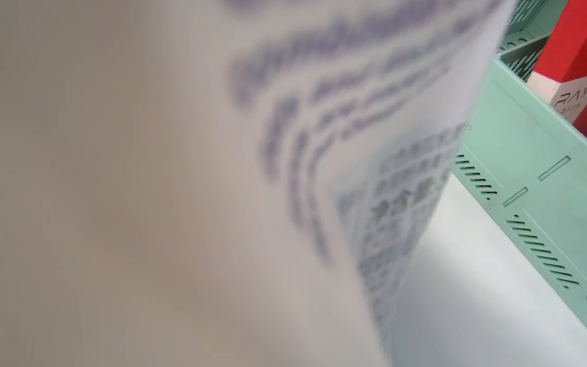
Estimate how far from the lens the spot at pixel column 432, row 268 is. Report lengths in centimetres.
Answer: about 24.9cm
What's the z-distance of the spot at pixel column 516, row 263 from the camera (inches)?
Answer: about 10.4in
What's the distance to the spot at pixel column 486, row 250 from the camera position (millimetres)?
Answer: about 266mm
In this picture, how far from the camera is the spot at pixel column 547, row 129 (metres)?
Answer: about 0.230m
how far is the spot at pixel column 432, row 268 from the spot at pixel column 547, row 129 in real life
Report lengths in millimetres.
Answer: about 119mm
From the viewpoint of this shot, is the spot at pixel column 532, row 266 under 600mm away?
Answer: yes
